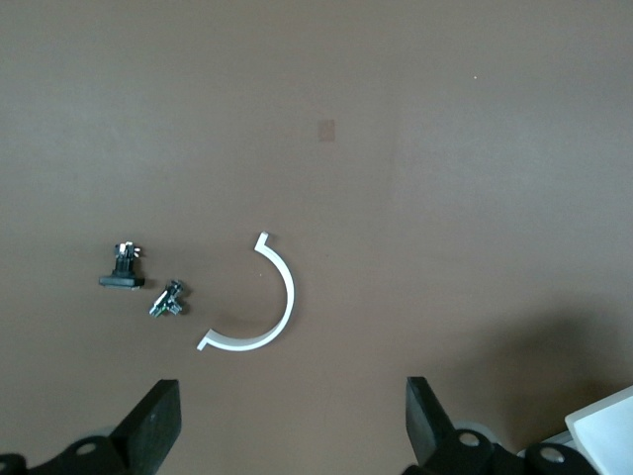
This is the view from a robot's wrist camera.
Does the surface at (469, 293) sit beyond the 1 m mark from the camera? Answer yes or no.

no

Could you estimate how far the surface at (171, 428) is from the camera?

0.143 m

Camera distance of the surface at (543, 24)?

0.506 m

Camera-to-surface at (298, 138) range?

0.529 m

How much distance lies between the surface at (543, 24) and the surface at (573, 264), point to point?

0.332 m

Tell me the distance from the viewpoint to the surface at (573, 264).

0.547 m

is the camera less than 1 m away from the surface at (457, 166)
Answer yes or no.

yes

